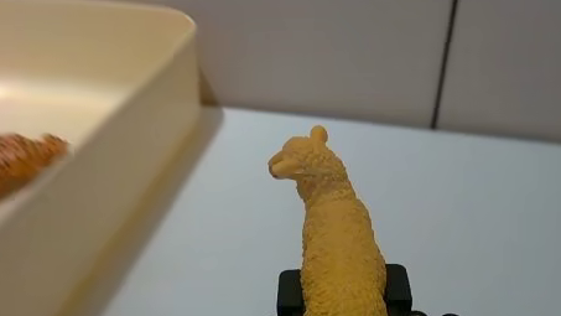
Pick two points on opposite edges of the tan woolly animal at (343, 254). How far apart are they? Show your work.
Physical size ~ 2.6 cm
Endpoints: (302, 262), (378, 248)
Size in the image = sqrt((378 - 302)**2 + (262 - 248)**2) = 77 px
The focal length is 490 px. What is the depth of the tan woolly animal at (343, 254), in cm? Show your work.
Depth = focal length * physical size / size in the image = 490 * 2.6 / 77 = 16.5 cm
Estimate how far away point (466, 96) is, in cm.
39.3
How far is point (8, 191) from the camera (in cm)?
31.0
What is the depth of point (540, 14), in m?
0.34
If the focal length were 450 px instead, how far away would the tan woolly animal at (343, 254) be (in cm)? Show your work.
Depth = focal length * physical size / size in the image = 450 * 2.6 / 77 = 15.2 cm
